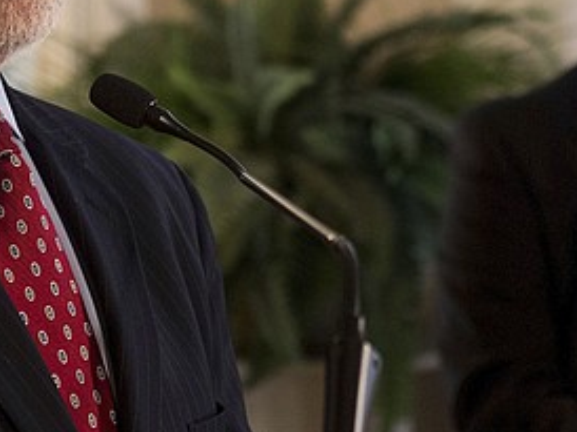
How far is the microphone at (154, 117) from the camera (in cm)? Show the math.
Opposite edges: (87, 92), (354, 247)
Actual size across the line of sight ~ 23.2 cm
Apparent size = sqrt((354 - 87)**2 + (247 - 92)**2) = 309 px
Focal length ~ 2080 px
Depth = focal length * actual size / apparent size = 2080 * 23.2 / 309 = 156.2 cm
